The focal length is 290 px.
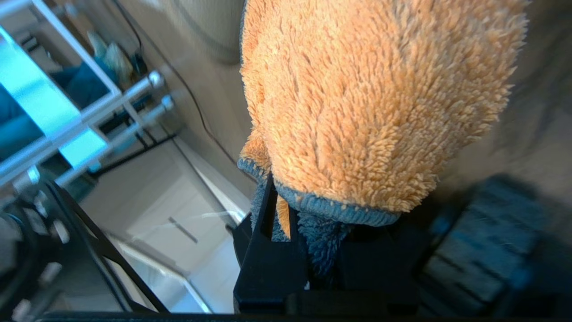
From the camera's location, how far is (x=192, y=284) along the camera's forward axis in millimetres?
2395

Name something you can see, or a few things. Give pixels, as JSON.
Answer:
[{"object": "blue-hemmed cloth", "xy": [371, 99]}]

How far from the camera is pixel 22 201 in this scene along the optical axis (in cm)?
33.2

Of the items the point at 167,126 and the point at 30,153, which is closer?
the point at 30,153

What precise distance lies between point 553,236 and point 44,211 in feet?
1.771

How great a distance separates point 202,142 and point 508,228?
1.203 meters

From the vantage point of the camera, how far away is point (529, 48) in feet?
0.635

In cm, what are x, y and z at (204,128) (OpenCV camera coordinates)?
(-29.4, -12.4, 102.4)

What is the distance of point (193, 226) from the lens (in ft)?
7.270

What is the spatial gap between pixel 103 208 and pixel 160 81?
111.6 centimetres

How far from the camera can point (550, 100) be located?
7.97 inches

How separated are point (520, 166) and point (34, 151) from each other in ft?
3.977

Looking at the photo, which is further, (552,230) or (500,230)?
(552,230)

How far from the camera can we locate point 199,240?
2.290m

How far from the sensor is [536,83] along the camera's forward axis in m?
0.201

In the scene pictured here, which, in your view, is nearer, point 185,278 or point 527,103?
point 527,103

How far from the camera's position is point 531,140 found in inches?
9.11

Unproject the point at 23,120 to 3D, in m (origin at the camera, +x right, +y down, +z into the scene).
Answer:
(-1.083, -0.179, 1.172)
